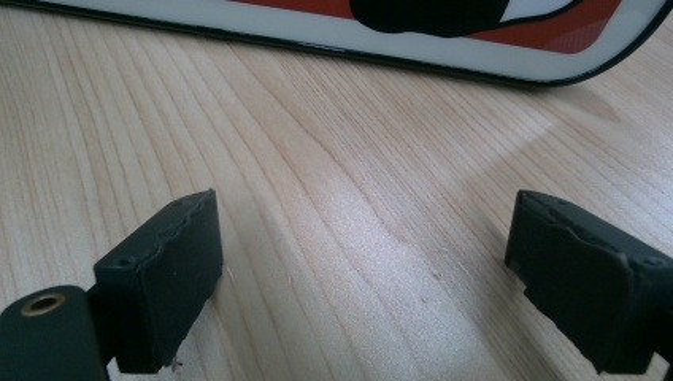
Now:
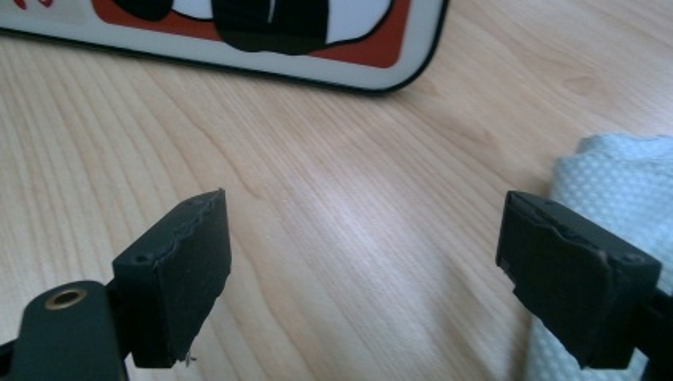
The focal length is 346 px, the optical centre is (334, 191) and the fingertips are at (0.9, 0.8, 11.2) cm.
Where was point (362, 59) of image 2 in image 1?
[542, 43]
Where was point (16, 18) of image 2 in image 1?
out of view
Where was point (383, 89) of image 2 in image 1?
[555, 83]
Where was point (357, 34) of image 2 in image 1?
[547, 9]
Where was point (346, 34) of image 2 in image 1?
[531, 9]
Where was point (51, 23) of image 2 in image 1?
out of view
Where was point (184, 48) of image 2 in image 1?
[298, 27]
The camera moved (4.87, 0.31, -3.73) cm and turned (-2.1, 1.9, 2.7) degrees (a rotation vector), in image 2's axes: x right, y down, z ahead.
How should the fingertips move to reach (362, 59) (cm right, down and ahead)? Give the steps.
Match in image 1: (542, 43)
Lens distortion: small
With the camera's turn undone = (542, 43) rotated by (2.1, -1.9, -2.7) degrees = (523, 21)
Shift in x = 523 − 362 = 161 px
Pixels from centre = 523 − 334 = 189 px
Depth = (focal length × move right − pixels from centre × move ahead) ÷ shift = (346 × 4.87 − 189 × (-3.73)) ÷ 161 = (1685.02 − (-704.97)) ÷ 161 = 2389.99 ÷ 161 = 14.8 cm
Right of the camera = (x − centre x) × depth ÷ focal length = (362 − 334) × 14.8 ÷ 346 = 1.2 cm
Down from the camera = (y − centre y) × depth ÷ focal length = (59 − 191) × 14.8 ÷ 346 = -5.6 cm
Offset = (right, down, depth) − fingertips = (1.2, -5.6, 14.8) − (0.9, 0.8, 11.2) = (0.3, -6.4, 3.6) cm
Between the fingers? no
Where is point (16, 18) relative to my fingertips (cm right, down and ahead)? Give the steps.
Match in image 1: out of view, so can't triangulate
Depth by eye ≈ 16.6 cm
Right of the camera = (x − centre x) × depth ÷ focal length = (16 − 334) × 16.6 ÷ 346 = -15.3 cm
Down from the camera = (y − centre y) × depth ÷ focal length = (18 − 191) × 16.6 ÷ 346 = -8.3 cm
Offset = (right, down, depth) − fingertips = (-15.3, -8.3, 16.6) − (0.9, 0.8, 11.2) = (-16.2, -9.1, 5.4) cm
Between the fingers? no
